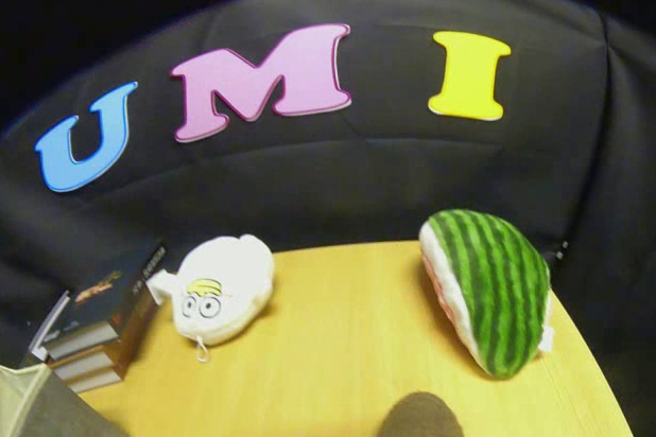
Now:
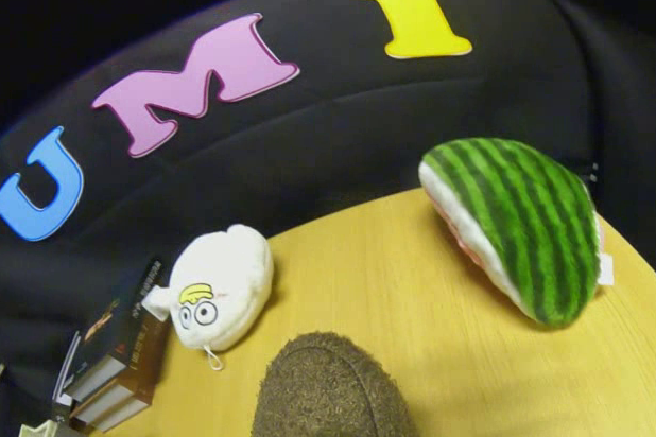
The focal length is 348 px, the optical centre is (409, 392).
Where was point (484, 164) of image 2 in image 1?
[477, 240]
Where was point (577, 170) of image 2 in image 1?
[547, 248]
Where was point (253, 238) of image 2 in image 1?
[264, 251]
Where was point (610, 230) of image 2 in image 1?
[558, 306]
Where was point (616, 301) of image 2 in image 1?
[550, 365]
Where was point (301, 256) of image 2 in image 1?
[297, 277]
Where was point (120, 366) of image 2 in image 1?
[112, 334]
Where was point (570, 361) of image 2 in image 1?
[507, 406]
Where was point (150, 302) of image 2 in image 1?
[154, 284]
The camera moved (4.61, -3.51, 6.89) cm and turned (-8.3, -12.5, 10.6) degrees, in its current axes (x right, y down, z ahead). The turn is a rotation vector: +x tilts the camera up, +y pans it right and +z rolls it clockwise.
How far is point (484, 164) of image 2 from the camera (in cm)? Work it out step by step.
Match in image 1: (477, 240)
Lens distortion: too large to triangulate
Depth: about 24.4 cm
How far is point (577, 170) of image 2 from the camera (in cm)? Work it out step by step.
Match in image 1: (547, 248)
Lens distortion: too large to triangulate
Depth: about 60.6 cm
